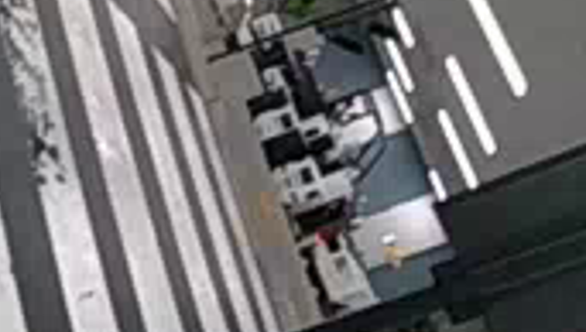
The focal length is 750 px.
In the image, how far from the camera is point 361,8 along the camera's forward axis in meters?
6.99

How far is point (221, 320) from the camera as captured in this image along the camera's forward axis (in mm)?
4525

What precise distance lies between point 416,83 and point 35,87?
16.835 feet

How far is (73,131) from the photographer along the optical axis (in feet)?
10.27

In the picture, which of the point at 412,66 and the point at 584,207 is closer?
the point at 584,207

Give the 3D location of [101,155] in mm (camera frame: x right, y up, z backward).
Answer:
(-893, 48, -3377)

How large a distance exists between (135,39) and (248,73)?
2.34 m

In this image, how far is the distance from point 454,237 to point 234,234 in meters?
4.55

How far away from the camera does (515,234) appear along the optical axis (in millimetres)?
1486

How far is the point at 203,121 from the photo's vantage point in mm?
6575

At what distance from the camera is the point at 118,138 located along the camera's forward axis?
3715 millimetres

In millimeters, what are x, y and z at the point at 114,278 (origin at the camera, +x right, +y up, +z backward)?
(-730, -459, -3006)

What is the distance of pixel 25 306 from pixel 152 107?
8.722 feet

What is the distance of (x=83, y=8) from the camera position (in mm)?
3918

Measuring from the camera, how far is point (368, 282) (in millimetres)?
8675

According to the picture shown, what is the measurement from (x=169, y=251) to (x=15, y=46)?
1.56 metres

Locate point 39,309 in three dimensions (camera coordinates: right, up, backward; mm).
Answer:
(-785, -444, -2257)

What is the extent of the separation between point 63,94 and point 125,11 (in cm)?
194.1

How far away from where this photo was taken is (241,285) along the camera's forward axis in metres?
5.53
